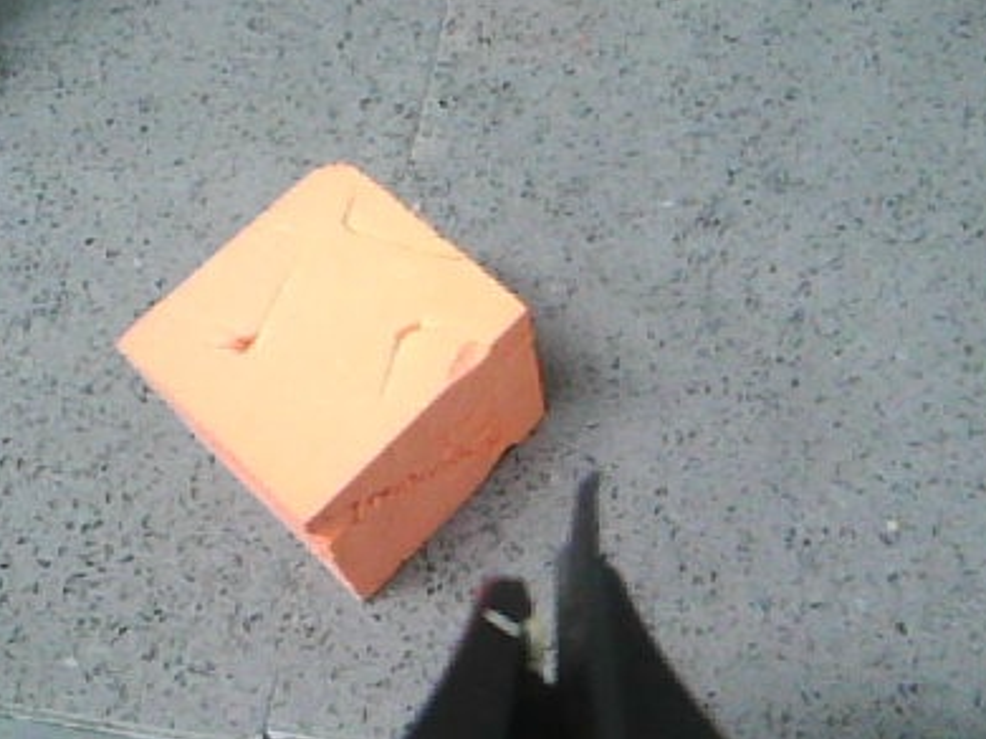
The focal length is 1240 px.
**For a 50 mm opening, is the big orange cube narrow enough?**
No

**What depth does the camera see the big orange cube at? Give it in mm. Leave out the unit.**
252

